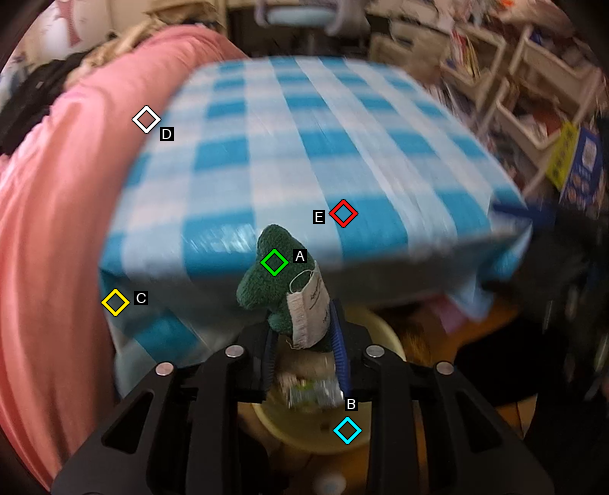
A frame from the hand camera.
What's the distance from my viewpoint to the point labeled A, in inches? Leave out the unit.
4.0
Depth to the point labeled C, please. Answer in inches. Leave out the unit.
6.0
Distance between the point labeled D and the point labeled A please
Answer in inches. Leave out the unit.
11.8
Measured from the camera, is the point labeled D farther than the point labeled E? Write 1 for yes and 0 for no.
1
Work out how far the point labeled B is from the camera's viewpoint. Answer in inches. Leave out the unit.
10.4
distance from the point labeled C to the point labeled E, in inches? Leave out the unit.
8.3
